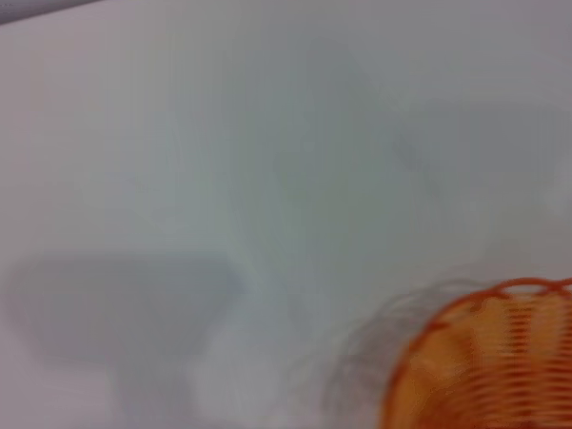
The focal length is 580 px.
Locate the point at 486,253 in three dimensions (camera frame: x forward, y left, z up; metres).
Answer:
(0.311, -0.107, -0.021)

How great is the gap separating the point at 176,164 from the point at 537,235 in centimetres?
19.9

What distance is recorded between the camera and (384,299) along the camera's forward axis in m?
0.290

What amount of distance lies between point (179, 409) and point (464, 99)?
9.33 inches

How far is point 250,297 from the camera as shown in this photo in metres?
0.279

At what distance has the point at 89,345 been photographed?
25.7cm

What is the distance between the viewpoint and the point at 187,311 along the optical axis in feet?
0.888

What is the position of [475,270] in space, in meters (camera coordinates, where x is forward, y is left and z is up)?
(0.306, -0.099, -0.029)

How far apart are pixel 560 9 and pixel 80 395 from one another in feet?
1.226

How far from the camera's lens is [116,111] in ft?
0.995

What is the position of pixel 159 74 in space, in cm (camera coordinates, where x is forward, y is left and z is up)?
(31.6, 6.9, 7.6)

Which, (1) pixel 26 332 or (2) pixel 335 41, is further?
(2) pixel 335 41

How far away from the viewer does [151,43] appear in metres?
0.323

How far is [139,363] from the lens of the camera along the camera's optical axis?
0.258 meters

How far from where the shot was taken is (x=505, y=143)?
1.123ft

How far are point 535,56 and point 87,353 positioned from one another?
0.315m

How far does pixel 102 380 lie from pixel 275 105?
168mm

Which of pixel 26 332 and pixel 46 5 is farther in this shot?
pixel 46 5

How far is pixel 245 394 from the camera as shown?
0.261m

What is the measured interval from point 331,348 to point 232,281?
57mm
